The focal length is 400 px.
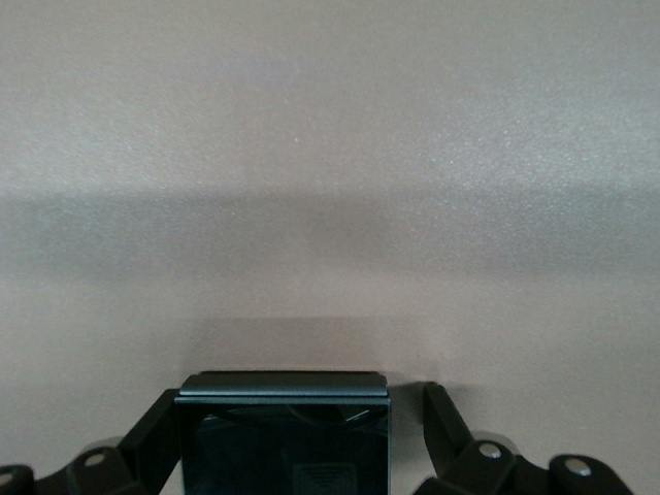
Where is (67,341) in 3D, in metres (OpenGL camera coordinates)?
(-0.097, -0.034, -0.144)

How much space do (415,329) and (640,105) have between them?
10.3 centimetres

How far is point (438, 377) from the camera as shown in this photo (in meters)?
0.141

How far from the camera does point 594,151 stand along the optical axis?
0.426 ft

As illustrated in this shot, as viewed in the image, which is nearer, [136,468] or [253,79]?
[136,468]

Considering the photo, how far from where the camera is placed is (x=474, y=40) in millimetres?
127

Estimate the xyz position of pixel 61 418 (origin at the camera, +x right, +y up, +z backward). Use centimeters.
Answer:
(-10.1, -6.3, -14.8)

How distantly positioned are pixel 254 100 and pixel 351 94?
0.105 feet

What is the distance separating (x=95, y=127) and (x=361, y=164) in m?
0.091

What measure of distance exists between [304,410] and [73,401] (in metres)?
0.089

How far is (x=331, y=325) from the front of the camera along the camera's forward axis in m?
0.140

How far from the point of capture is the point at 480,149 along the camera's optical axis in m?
0.131

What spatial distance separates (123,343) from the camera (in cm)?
14.3

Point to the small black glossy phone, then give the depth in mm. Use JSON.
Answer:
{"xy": [284, 438], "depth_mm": 128}

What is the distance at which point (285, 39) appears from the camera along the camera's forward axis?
12.9 cm

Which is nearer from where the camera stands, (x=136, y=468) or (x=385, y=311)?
(x=136, y=468)

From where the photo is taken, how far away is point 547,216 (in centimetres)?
13.3

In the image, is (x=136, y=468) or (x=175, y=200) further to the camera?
(x=175, y=200)
